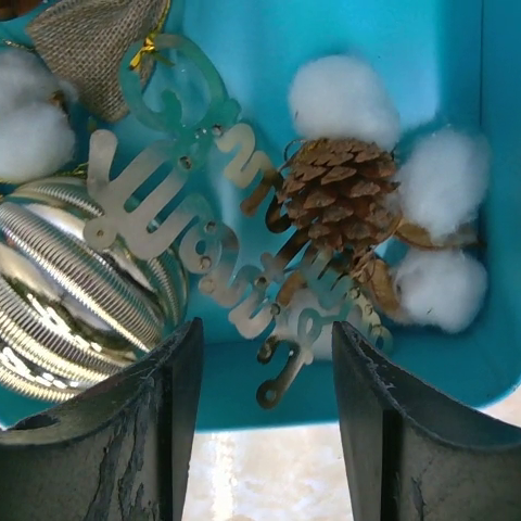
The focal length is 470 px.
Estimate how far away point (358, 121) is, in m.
0.148
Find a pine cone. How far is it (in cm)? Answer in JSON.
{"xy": [338, 185], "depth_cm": 14.8}
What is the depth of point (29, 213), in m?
0.136
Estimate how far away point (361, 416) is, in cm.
9.6
